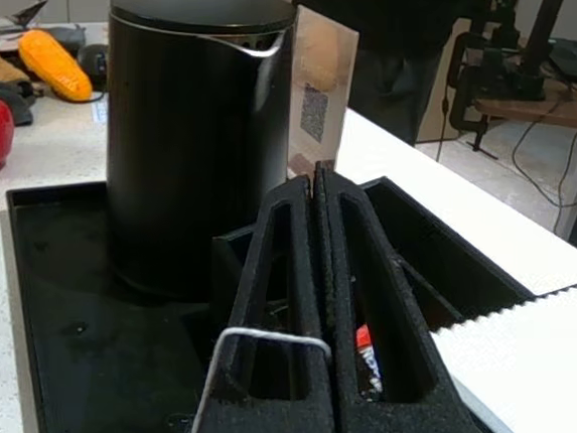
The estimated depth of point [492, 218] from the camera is 59 cm.
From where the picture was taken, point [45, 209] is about 53 cm away.
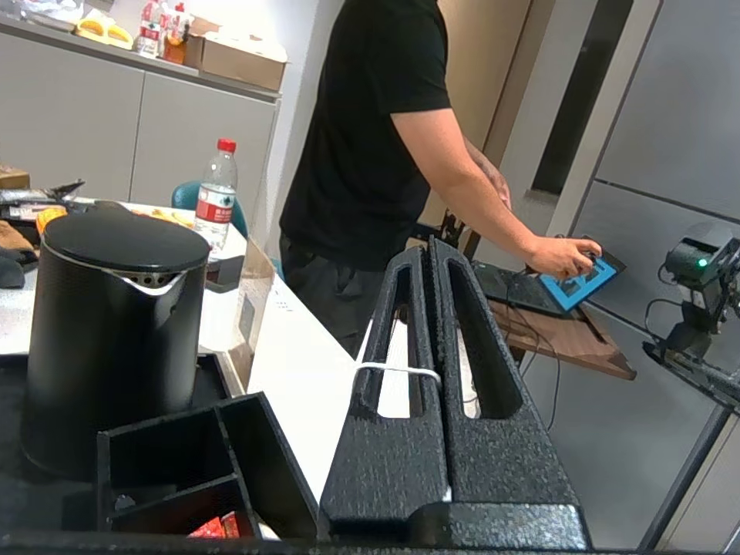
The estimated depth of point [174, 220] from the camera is 105 cm.
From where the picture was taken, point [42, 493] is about 37 cm away.
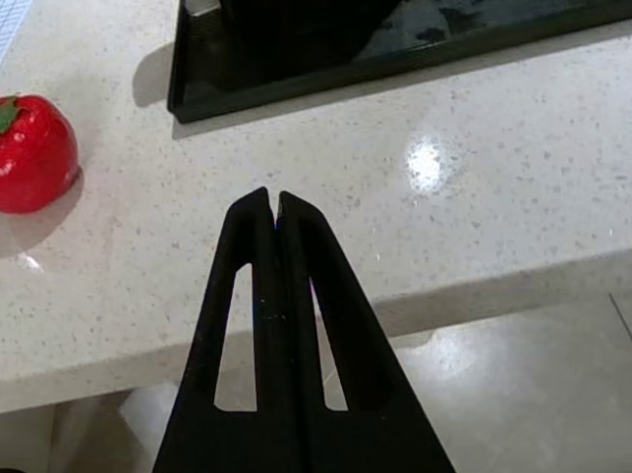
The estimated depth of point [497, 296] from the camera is 33 cm.
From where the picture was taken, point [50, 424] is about 132 cm away.
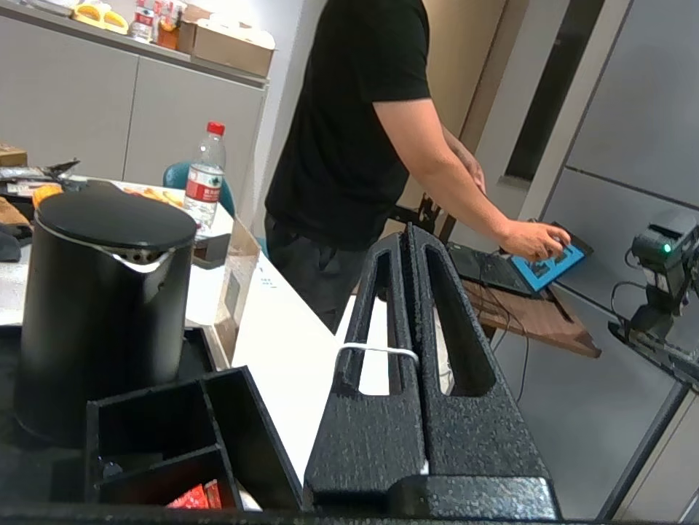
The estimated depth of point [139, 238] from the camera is 35 cm.
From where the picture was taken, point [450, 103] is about 271 cm away.
